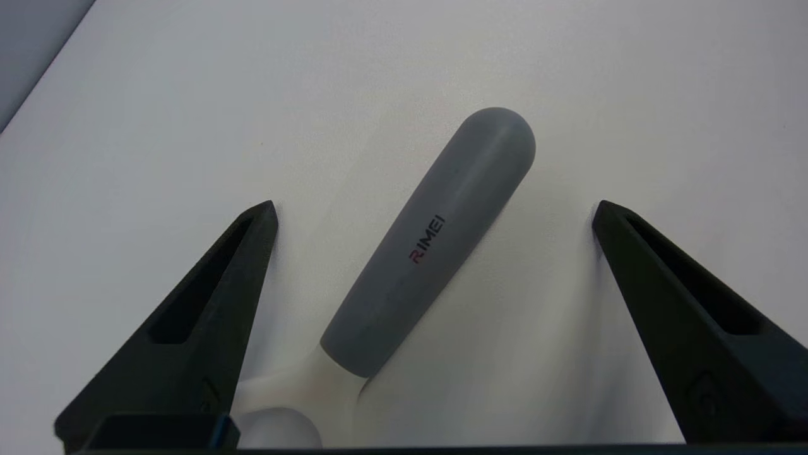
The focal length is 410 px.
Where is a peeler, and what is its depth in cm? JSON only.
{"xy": [436, 240], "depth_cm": 11.2}
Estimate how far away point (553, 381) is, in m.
0.128
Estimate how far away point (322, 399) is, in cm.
12.4
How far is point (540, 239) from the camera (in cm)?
13.5
